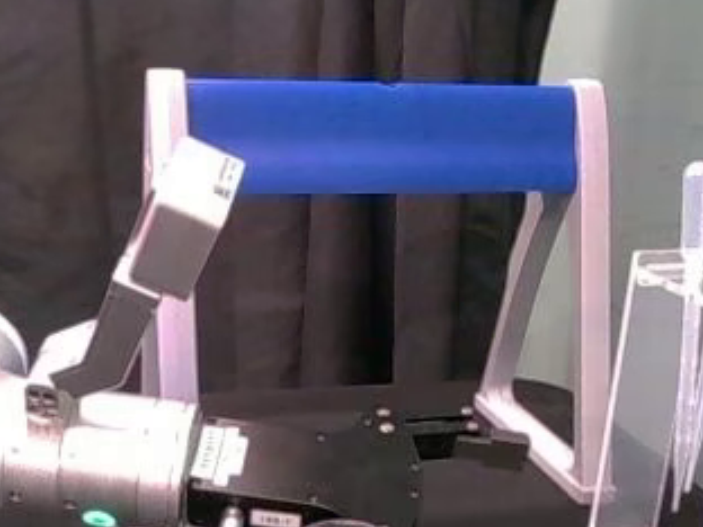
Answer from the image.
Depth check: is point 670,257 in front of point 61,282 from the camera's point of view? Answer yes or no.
yes
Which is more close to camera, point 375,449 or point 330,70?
point 375,449
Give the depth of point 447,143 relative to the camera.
58.8 centimetres
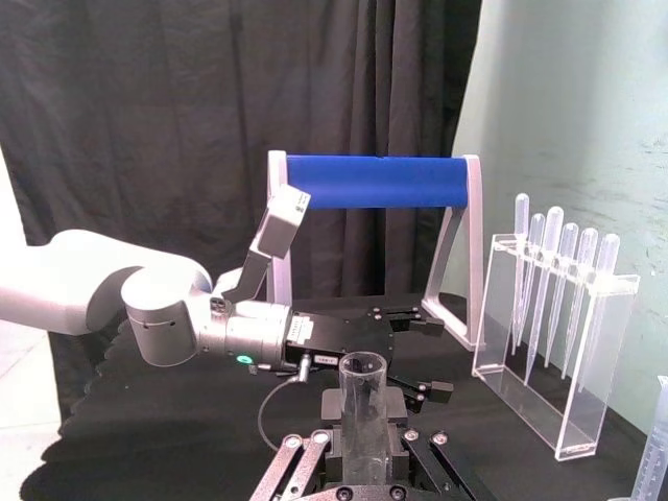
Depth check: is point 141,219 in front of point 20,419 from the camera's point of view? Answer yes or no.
yes
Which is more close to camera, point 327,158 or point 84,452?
point 84,452
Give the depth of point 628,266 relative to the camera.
77.5 centimetres
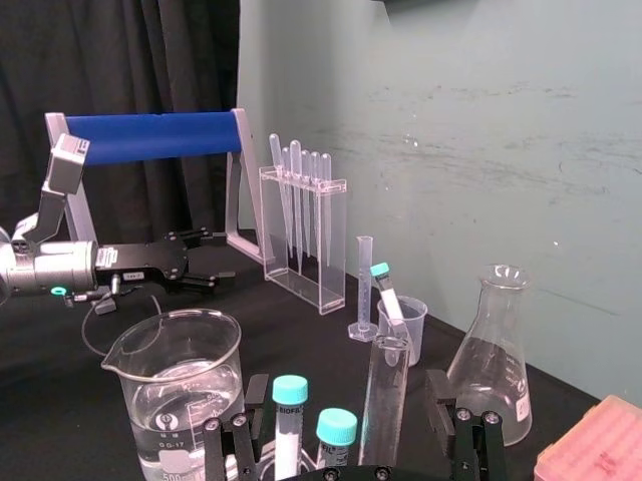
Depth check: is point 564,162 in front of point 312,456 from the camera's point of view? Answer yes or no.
no
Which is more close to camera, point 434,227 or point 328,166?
point 328,166
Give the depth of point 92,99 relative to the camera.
111.6 centimetres
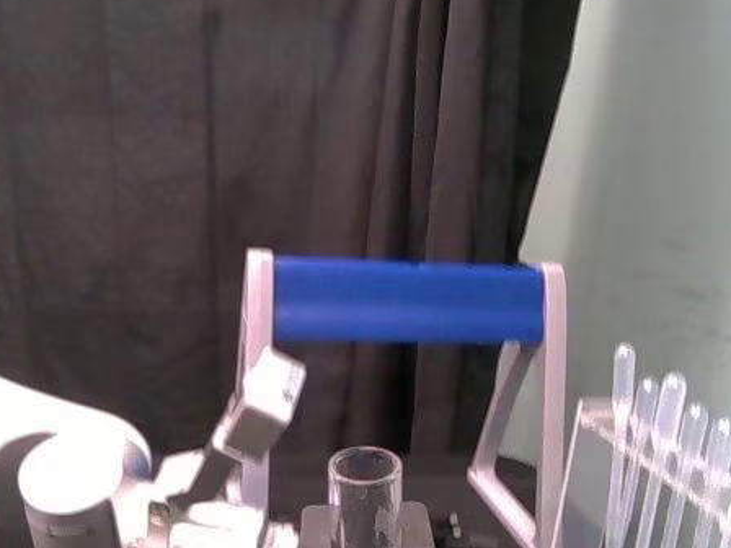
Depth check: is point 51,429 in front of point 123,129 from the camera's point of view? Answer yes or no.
yes
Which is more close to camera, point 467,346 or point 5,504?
point 5,504
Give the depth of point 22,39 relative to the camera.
116.2 centimetres
